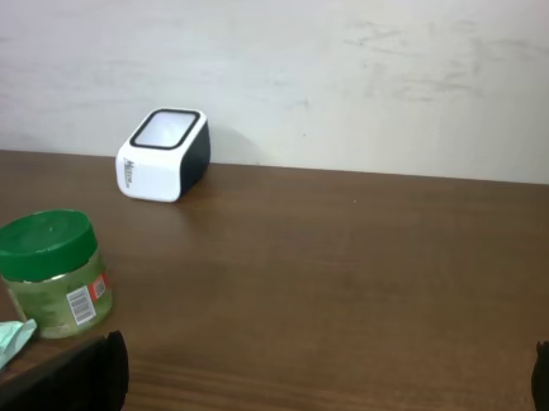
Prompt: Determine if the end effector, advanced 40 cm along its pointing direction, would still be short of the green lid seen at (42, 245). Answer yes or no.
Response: no

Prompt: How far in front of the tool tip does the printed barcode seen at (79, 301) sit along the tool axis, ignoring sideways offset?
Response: approx. 18.5 cm

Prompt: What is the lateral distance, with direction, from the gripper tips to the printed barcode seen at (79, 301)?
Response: left: 18.7 cm

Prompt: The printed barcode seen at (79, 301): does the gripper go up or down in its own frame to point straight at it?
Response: down

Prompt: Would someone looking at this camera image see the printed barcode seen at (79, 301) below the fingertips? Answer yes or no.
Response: no

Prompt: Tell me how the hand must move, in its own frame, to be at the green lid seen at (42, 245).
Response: left: 20.0 cm; down: 7.2 cm; forward: 18.3 cm

